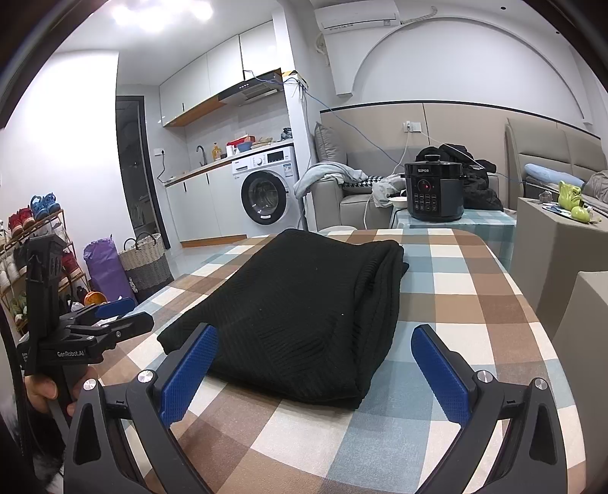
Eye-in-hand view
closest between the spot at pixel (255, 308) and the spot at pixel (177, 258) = The spot at pixel (255, 308)
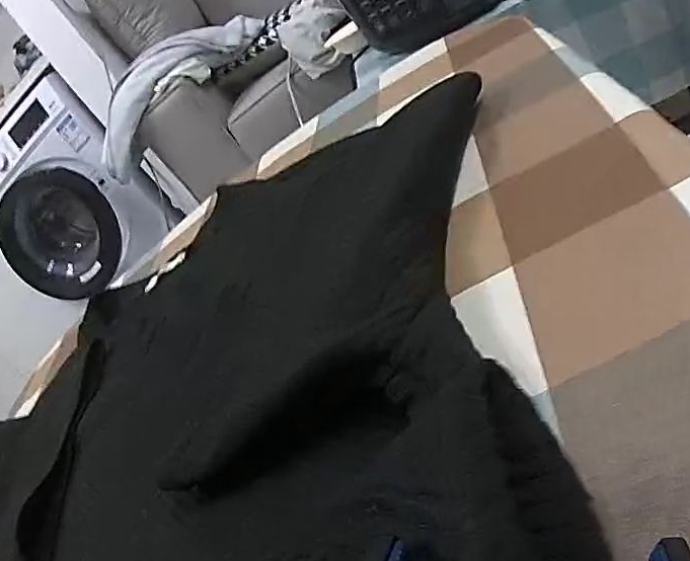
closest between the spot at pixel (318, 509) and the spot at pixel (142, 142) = The spot at pixel (318, 509)
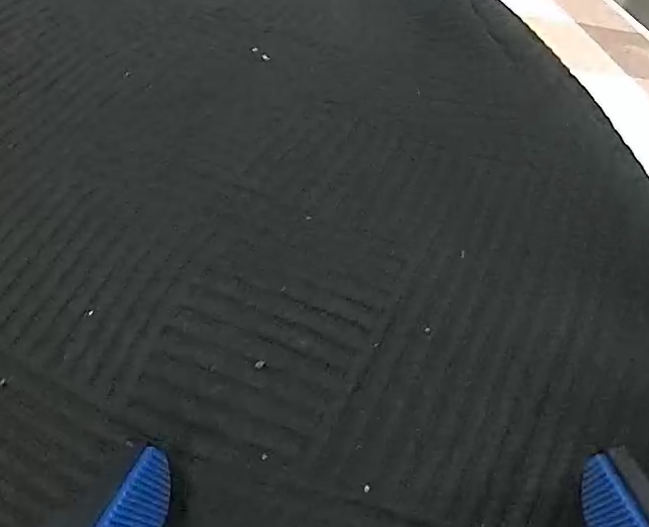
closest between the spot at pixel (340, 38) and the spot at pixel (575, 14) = The spot at pixel (340, 38)
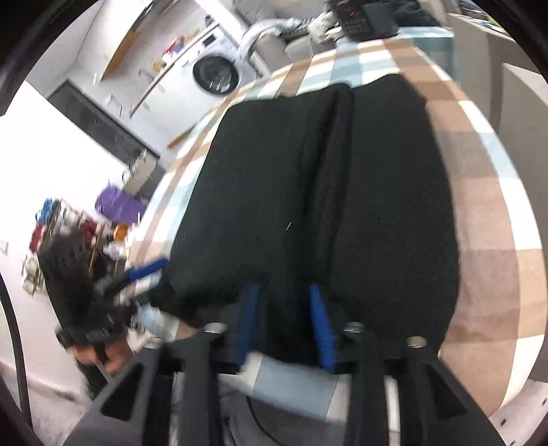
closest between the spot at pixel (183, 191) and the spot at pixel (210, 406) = The spot at pixel (210, 406)
